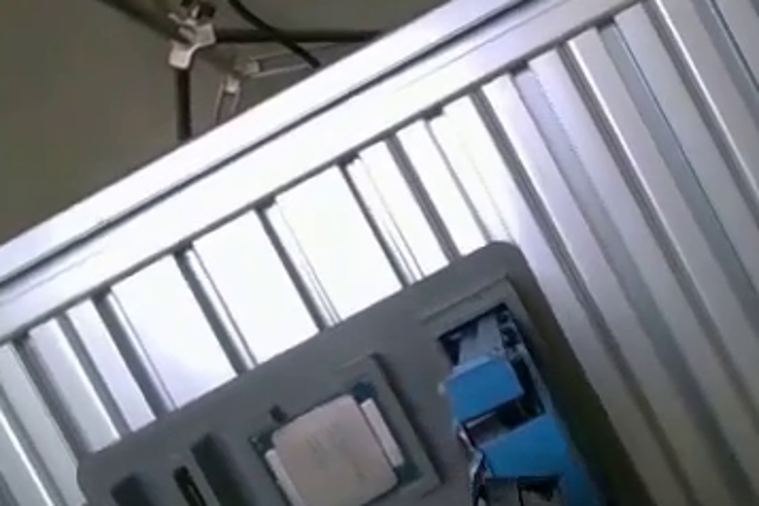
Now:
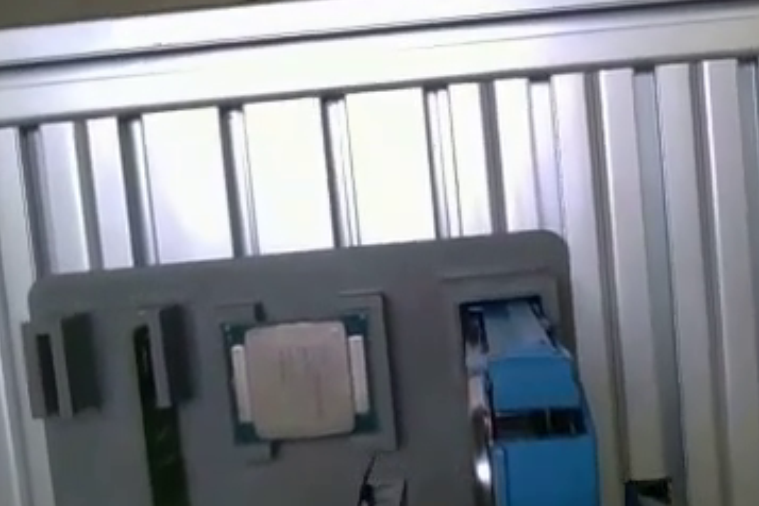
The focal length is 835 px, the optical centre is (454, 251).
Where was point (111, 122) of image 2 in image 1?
[87, 304]
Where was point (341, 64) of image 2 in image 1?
[260, 174]
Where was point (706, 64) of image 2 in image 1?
[571, 42]
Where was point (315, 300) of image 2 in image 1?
[320, 384]
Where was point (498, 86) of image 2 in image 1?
[401, 135]
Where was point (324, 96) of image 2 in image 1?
[258, 207]
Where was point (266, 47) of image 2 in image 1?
[192, 186]
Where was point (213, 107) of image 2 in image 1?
[168, 255]
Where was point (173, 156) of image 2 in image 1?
[151, 310]
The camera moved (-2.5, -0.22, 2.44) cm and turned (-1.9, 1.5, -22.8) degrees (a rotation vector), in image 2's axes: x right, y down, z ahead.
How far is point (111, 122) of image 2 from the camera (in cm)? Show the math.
In image 1: (87, 304)
Lens distortion: small
Corrected for the turn = (87, 304) rotated by (1.9, -1.5, 22.8) degrees = (74, 125)
Disparity in x = 74 - 111 = -37 px
Pixels from centre = 74 - 454 = -380 px
Depth = (focal length * move right - pixels from centre * move ahead) / disparity = (835 * (-2.5) - (-380) * 2.44) / (-37) = (-2087.5 - (-927.2)) / (-37) = -1160.3 / (-37) = 31.4 cm
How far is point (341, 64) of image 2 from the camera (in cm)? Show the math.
In image 1: (260, 174)
Lens distortion: small
Corrected for the turn = (260, 174) rotated by (1.9, -1.5, 22.8) degrees = (287, 72)
Disparity in x = 287 - 341 = -54 px
Pixels from centre = 287 - 454 = -167 px
Depth = (focal length * move right - pixels from centre * move ahead) / disparity = (835 * (-2.5) - (-167) * 2.44) / (-54) = (-2087.5 - (-407.48)) / (-54) = -1680.02 / (-54) = 31.1 cm
